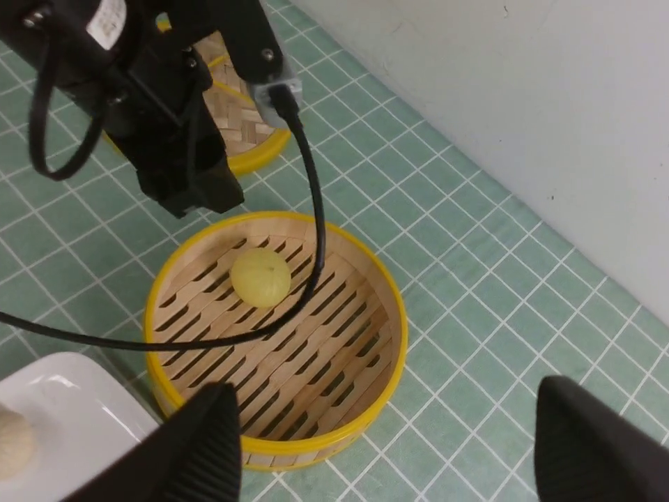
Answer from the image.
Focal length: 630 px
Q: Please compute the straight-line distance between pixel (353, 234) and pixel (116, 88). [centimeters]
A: 38.0 centimeters
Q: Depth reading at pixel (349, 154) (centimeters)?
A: 74.7 centimeters
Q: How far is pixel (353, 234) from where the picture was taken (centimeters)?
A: 68.4 centimeters
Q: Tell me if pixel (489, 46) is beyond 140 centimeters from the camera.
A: no
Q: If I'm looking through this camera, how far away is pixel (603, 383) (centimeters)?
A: 64.4 centimeters
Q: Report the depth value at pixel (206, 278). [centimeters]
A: 59.2 centimeters
